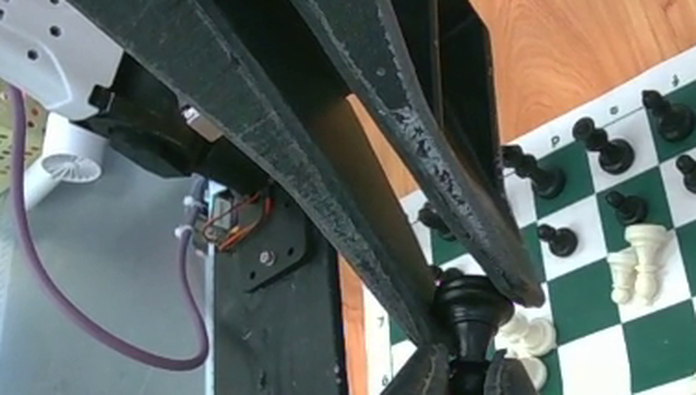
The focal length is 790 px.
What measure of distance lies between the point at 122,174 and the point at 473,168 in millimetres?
690

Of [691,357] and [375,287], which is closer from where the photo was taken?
[375,287]

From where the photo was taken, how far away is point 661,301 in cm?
35.0

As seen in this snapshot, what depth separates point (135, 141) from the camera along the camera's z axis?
1.741 feet

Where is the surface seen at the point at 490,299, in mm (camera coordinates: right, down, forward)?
(27, 19, 145)

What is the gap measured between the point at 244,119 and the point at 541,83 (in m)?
0.346

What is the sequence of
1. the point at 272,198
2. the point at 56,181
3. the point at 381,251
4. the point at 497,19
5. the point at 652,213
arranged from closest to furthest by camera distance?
the point at 381,251 < the point at 652,213 < the point at 497,19 < the point at 272,198 < the point at 56,181

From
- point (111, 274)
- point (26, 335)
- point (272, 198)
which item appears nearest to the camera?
point (272, 198)

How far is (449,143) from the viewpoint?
0.477 ft

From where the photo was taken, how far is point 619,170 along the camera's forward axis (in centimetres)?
39.3

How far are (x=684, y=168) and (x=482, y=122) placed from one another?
214 millimetres

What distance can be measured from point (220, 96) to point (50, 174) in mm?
768

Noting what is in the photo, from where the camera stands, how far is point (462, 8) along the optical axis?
0.612 ft

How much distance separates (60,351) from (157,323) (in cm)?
16.0

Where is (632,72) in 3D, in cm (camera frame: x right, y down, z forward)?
(15.4, -6.8, 41.6)

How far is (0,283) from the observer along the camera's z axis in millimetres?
927

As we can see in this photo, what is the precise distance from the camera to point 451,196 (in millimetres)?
143

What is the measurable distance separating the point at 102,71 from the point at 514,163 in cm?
25.2

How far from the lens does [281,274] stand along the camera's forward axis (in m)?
0.567

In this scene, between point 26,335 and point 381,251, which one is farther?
point 26,335

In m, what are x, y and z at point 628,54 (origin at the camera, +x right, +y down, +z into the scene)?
(0.153, -0.079, 0.422)

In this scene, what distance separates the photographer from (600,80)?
0.430 meters
